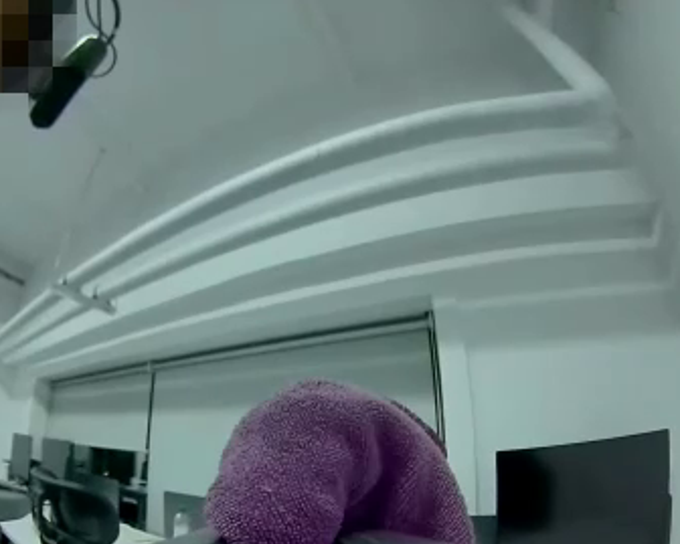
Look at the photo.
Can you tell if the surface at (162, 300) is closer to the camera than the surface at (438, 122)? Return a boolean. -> False
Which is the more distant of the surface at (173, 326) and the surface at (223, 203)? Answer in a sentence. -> The more distant is the surface at (173, 326).
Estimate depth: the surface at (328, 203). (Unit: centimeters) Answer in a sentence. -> I'd estimate 106.0 cm.
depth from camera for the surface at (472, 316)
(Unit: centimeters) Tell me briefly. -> Looks like 110.3 cm.
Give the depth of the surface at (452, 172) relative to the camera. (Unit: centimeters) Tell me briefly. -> Roughly 96.4 cm.
